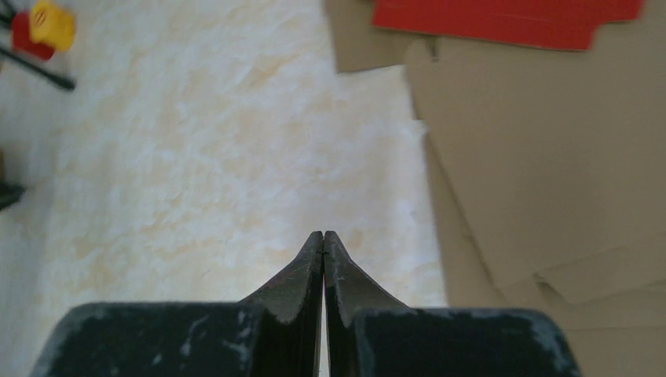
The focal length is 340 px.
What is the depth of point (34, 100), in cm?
49.0
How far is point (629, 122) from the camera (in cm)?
25.0
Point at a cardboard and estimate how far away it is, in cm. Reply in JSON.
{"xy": [544, 118], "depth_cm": 26.9}
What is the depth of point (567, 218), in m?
0.25
